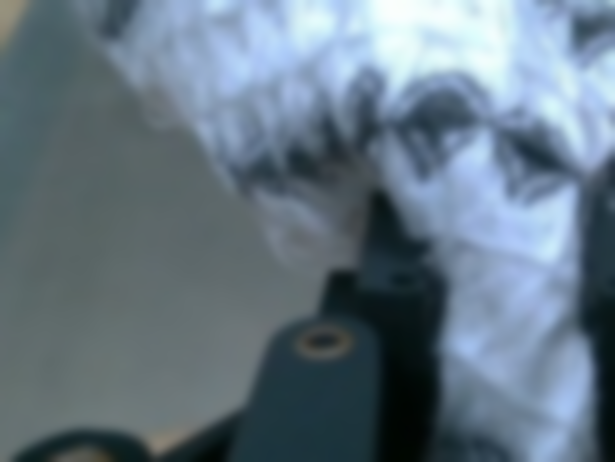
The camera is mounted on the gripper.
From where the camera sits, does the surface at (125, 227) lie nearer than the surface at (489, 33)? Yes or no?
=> no
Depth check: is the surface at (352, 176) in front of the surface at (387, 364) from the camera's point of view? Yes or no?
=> no
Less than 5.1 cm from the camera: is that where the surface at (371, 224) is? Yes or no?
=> no
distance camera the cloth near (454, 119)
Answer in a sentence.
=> The distance between the lens and the cloth near (454, 119) is 8 cm.
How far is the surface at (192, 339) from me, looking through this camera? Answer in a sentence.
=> The surface at (192, 339) has a depth from the camera of 27 cm.
